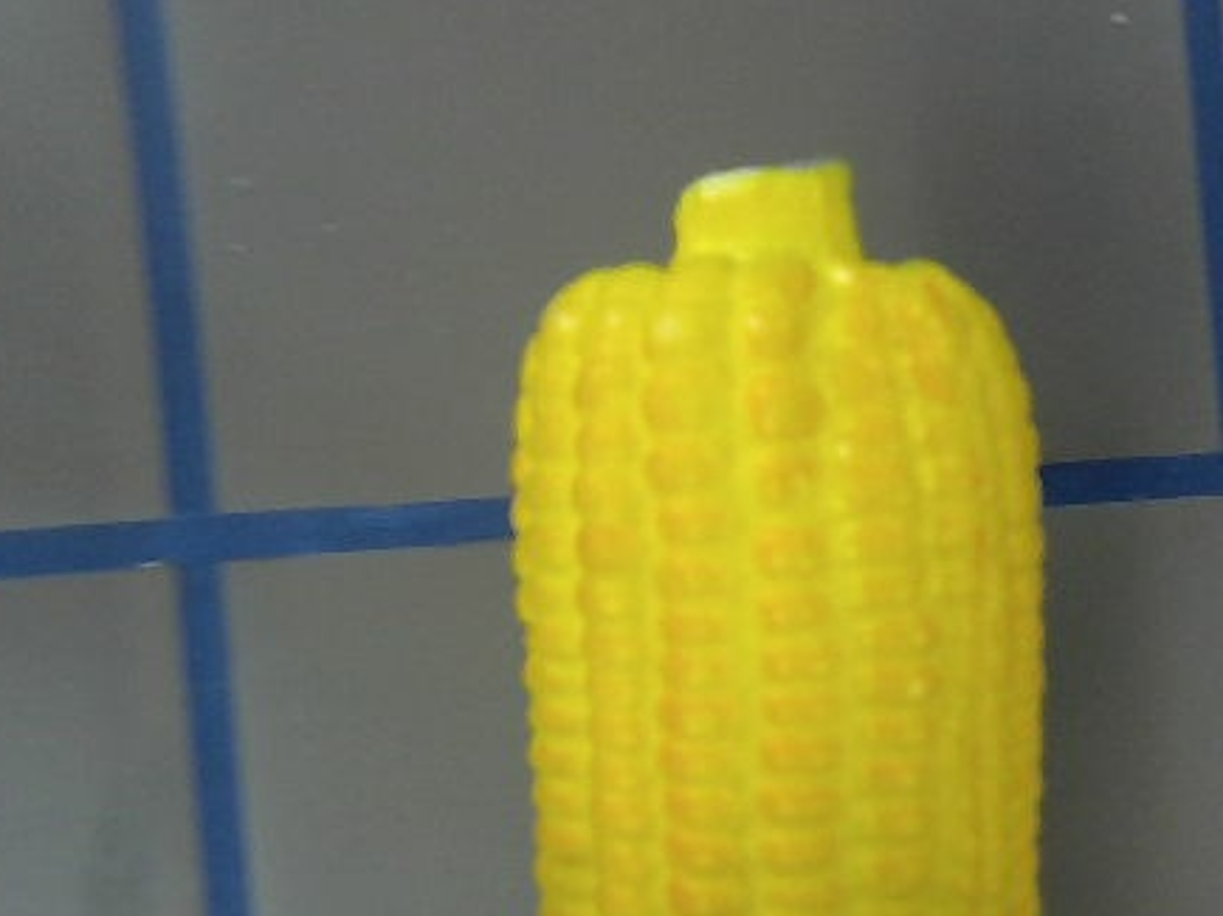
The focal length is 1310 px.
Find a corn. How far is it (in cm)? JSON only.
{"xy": [779, 553], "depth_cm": 12.8}
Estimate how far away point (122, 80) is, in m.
0.306
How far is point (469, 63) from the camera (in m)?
0.311
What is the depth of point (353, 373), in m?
0.315
